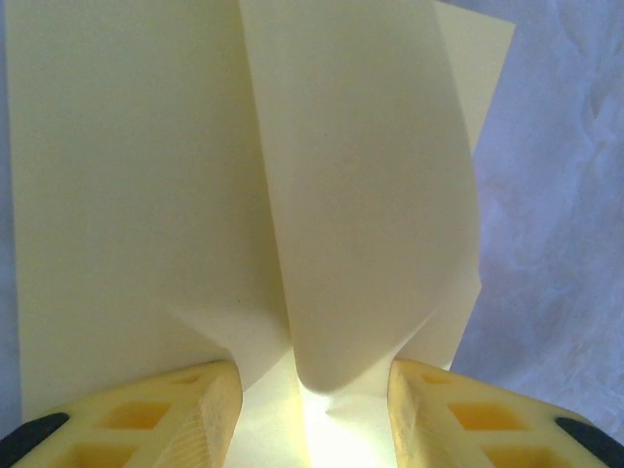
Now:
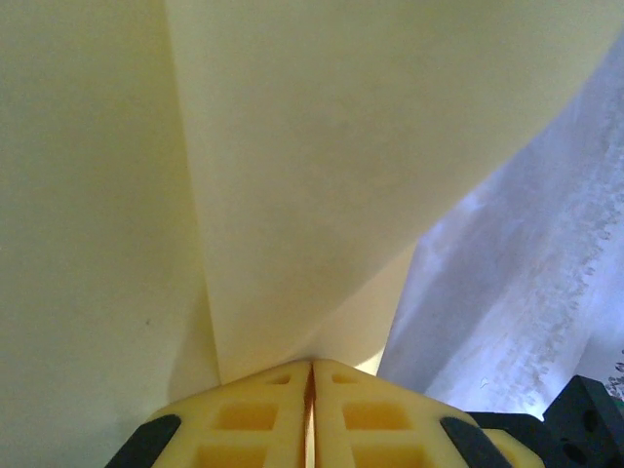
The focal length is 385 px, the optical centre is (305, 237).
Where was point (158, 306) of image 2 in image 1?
[255, 280]
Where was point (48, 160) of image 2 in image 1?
[221, 166]
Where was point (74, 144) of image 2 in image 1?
[236, 160]
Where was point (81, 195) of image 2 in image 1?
[231, 192]
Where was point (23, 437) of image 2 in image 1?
[156, 347]
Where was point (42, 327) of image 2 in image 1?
[187, 272]
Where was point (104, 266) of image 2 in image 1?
[232, 242]
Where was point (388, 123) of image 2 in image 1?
[442, 181]
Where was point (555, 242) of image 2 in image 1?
[602, 325]
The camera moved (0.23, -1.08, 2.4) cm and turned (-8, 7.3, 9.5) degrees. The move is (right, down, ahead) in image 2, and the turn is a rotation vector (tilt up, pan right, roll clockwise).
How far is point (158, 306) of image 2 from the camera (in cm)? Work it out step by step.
Same point in image 1: (255, 280)
Lens distortion: small
With the camera's turn undone = (255, 280) rotated by (8, -7.3, -9.5) degrees = (208, 239)
Shift in y = 239 - 306 = -67 px
Pixels from centre = 239 - 237 = 2 px
Depth = (focal length * move down - pixels from centre * move ahead) / shift = (385 * (-1.08) - 2 * 2.4) / (-67) = (-415.8 - 4.8) / (-67) = -420.6 / (-67) = 6.3 cm
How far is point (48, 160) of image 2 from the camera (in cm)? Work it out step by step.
Same point in image 1: (221, 166)
Lens distortion: small
With the camera's turn undone = (221, 166) rotated by (8, -7.3, -9.5) degrees = (148, 125)
Shift in x = 148 - 48 = 100 px
Pixels from centre = 148 - 305 = -157 px
Depth = (focal length * move right - pixels from centre * move ahead) / shift = (385 * 0.23 - (-157) * 2.4) / 100 = (88.55 - (-376.8)) / 100 = 465.35 / 100 = 4.7 cm
